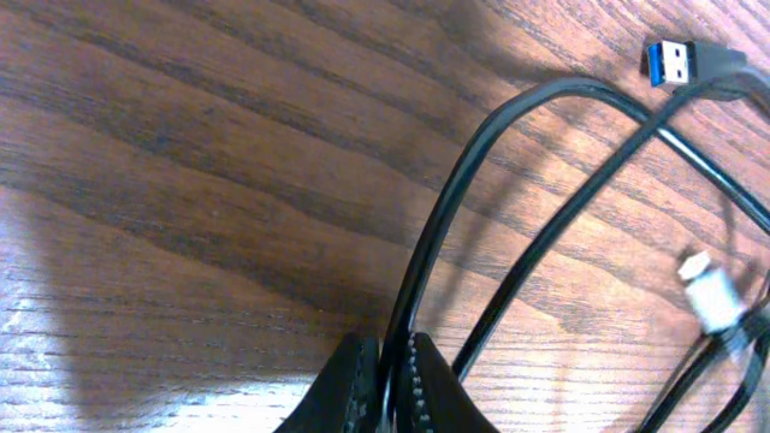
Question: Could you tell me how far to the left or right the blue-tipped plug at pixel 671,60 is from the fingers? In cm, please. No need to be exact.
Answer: 9 right

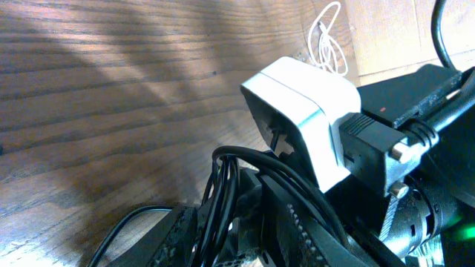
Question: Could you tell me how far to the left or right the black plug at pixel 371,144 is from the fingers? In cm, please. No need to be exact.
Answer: 5 right

